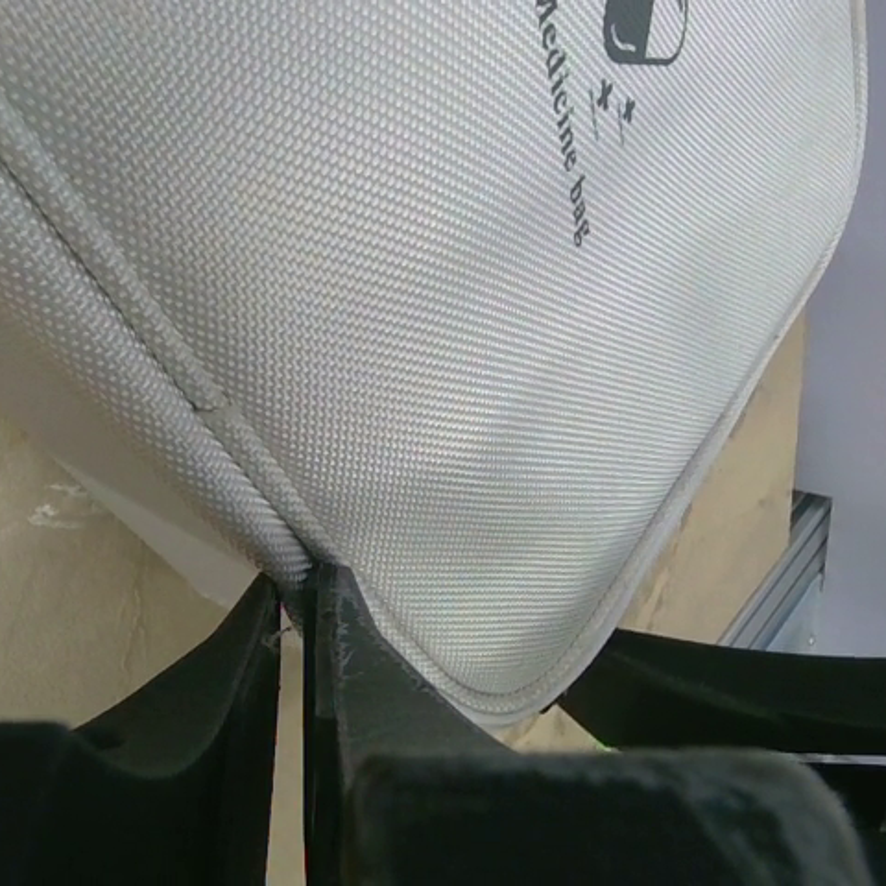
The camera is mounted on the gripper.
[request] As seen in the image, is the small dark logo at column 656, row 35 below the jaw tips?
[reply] no
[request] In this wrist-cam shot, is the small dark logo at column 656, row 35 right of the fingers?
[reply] yes
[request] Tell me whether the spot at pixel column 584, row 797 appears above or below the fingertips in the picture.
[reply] below
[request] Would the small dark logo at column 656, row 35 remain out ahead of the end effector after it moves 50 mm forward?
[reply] yes
